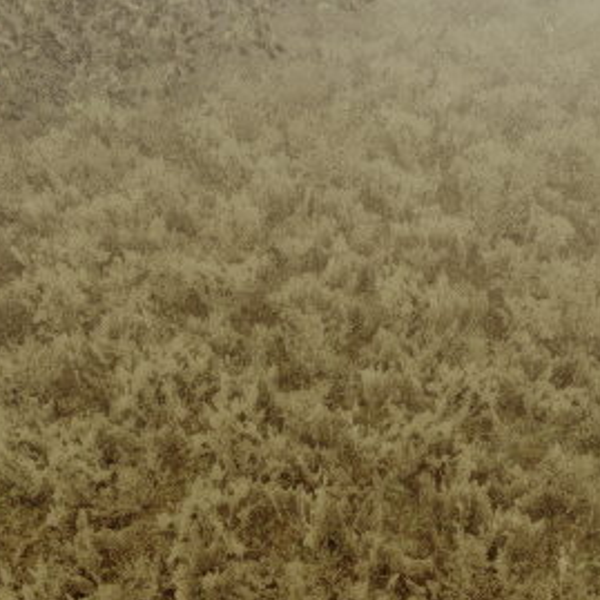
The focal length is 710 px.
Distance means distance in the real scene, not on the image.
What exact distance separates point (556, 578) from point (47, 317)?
4323 mm

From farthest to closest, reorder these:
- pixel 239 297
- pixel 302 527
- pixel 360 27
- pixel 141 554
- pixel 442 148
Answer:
pixel 360 27 → pixel 442 148 → pixel 239 297 → pixel 302 527 → pixel 141 554

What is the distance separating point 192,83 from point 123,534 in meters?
5.58

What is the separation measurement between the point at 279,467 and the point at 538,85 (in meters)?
6.05

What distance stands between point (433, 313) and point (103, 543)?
9.04 ft

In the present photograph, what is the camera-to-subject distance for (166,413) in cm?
513

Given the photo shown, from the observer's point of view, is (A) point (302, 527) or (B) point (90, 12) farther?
(B) point (90, 12)

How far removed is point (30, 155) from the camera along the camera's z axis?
7.78 m

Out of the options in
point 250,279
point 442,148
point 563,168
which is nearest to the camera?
point 250,279

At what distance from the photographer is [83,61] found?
8.31 metres

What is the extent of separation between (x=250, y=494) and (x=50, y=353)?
183cm

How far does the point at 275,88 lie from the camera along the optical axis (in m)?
8.32

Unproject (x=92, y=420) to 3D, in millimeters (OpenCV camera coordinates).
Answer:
(-1288, 749, 4876)

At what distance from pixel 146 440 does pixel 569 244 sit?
421 centimetres

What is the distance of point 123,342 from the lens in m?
5.12

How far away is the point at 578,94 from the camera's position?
836 centimetres

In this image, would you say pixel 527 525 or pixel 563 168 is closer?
pixel 527 525

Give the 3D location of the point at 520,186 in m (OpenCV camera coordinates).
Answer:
(2.20, -1.13, 6.76)

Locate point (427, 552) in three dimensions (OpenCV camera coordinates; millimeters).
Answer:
(798, 1521, 4409)

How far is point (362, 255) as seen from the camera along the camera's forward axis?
19.5ft

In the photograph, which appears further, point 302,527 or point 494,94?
point 494,94

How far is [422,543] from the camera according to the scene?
4495 millimetres

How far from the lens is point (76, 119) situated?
7.95 metres
